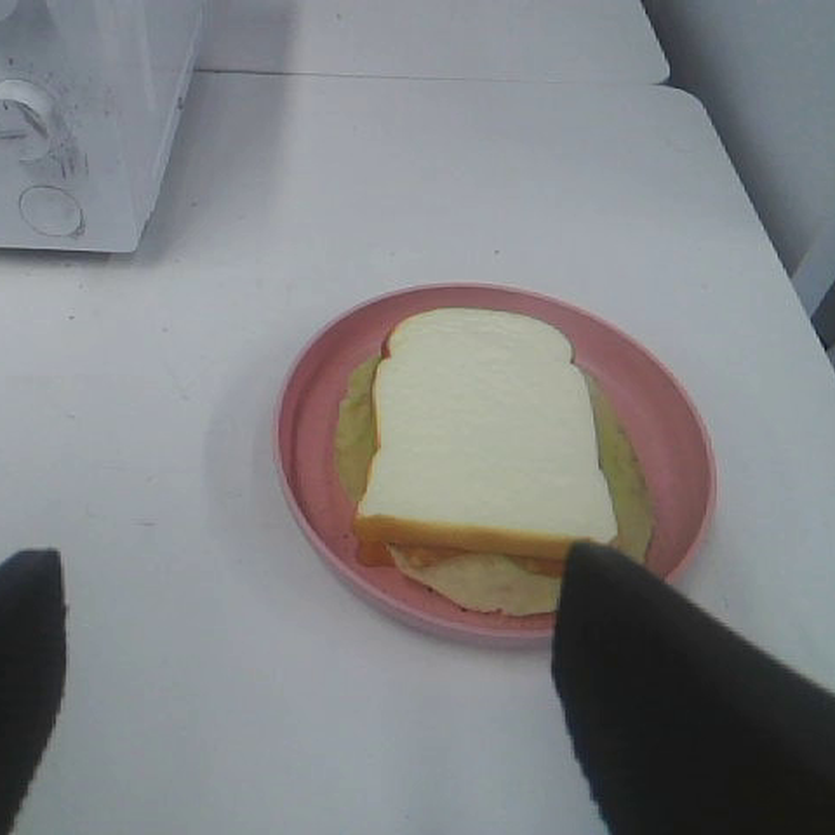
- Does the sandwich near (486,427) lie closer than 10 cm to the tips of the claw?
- no
